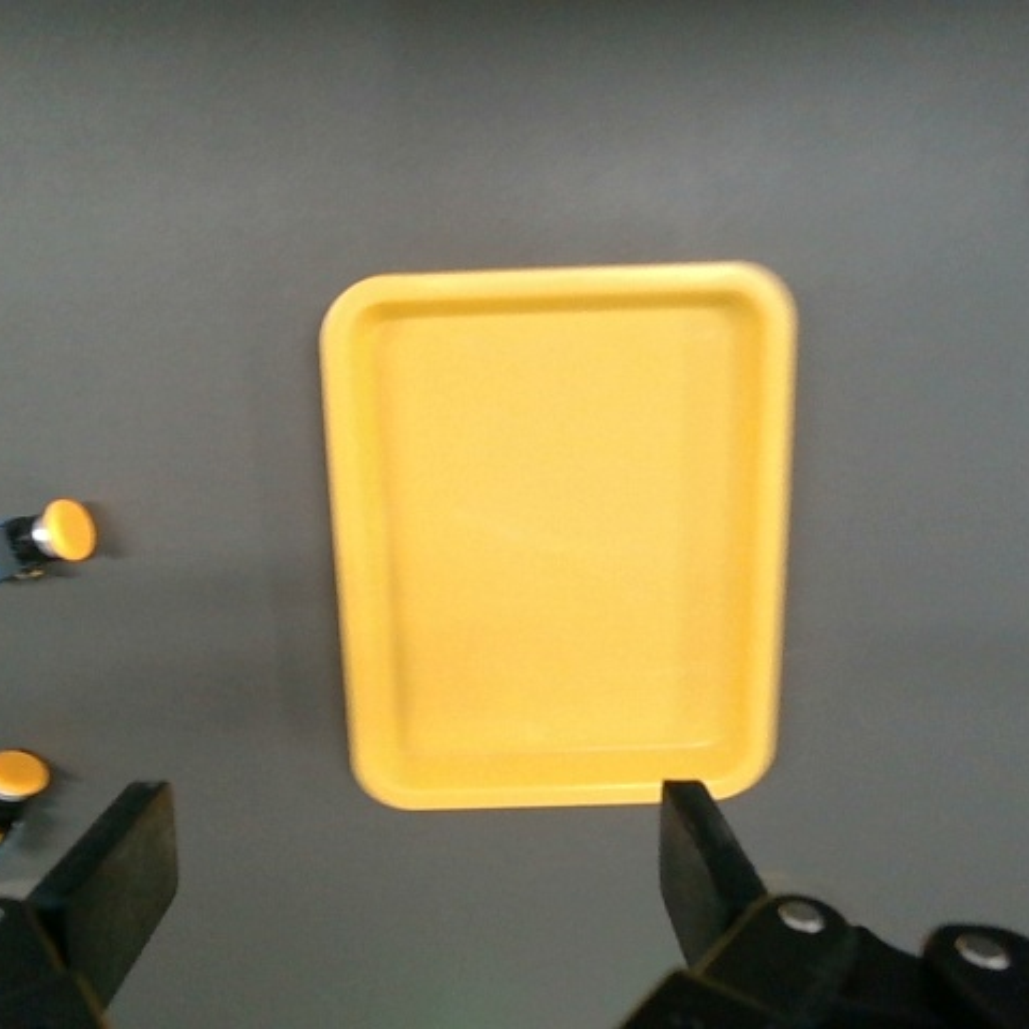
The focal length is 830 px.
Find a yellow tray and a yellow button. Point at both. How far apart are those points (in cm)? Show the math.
Yellow tray: pixel (558, 440), depth ≈ 50.7 cm
Yellow button: pixel (13, 772), depth ≈ 54.7 cm
Gap in the image plane ≈ 41.7 cm
Depth gap = 54.7 - 50.7 = 4.0 cm
Distance = √(gap in the image plane² + depth gap²) = √(41.7² + 4.0²) = 41.9 cm
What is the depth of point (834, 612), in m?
0.532
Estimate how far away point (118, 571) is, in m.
0.536
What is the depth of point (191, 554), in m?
0.532
